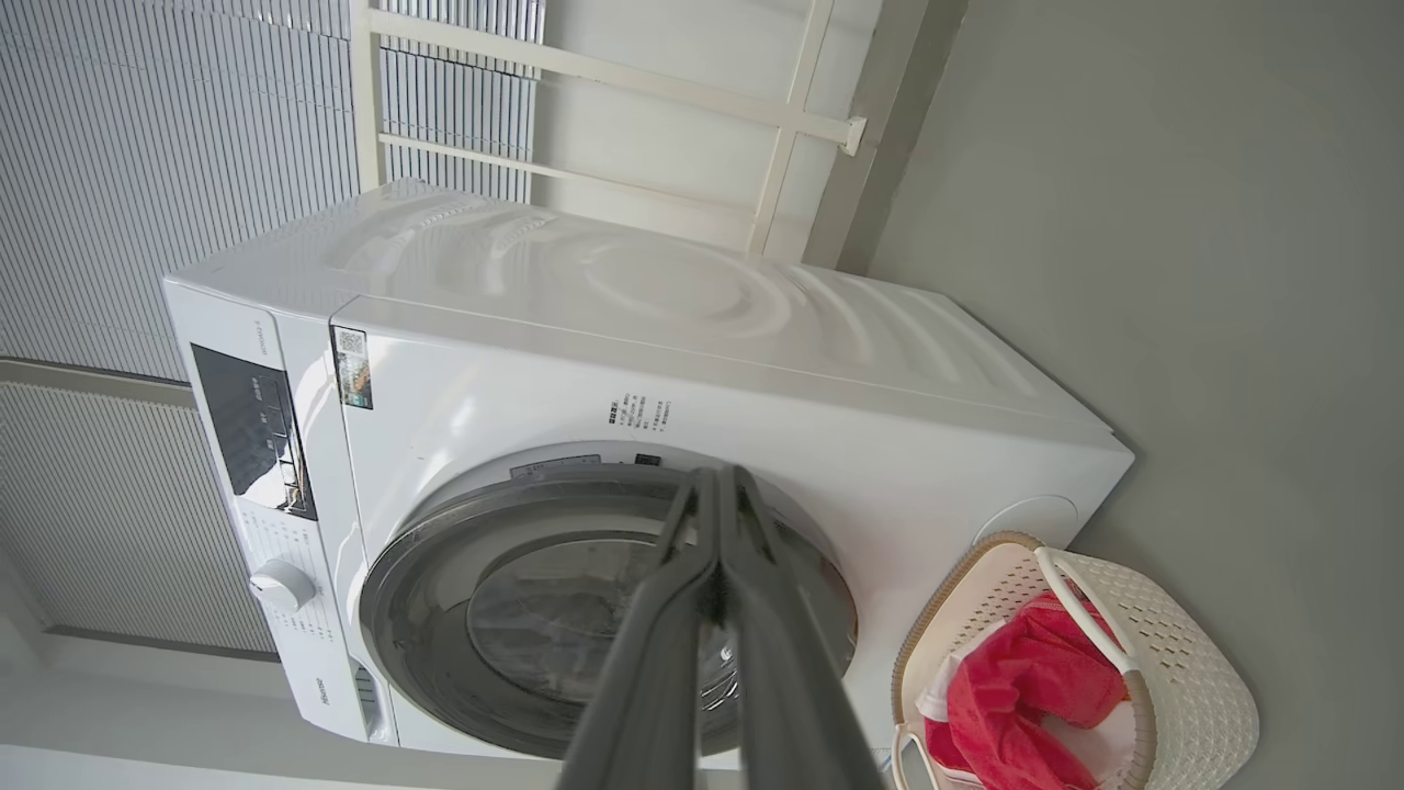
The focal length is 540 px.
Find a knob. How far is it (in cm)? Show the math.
Location: (280, 588)
Edge pixels: (262, 565), (303, 606)
Size in the image = sqrt((303 - 262)**2 + (606 - 565)**2) = 58 px
Physical size ~ 5.4 cm
Distance = focal length * physical size / size in the image = 540 * 5.4 / 58 = 50.3 cm
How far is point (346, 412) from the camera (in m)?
0.421
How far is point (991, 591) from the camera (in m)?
0.449
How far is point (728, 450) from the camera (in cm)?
44.8
